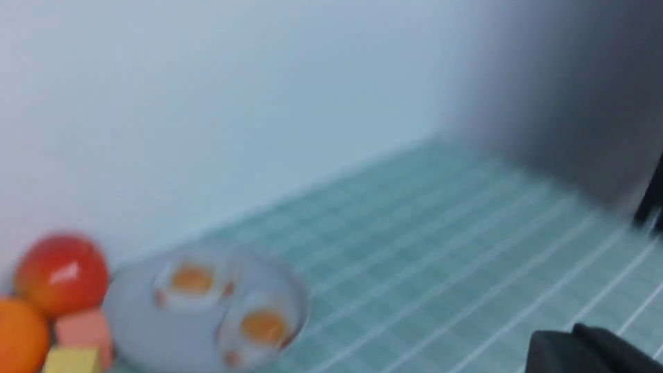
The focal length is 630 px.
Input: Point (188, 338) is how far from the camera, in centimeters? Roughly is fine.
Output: 58
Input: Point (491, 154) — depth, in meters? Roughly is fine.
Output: 1.23
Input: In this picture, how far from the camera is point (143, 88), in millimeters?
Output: 593
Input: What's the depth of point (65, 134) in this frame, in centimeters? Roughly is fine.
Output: 55
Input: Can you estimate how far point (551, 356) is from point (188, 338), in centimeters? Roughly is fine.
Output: 52
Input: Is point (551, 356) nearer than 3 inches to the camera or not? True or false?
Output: False.
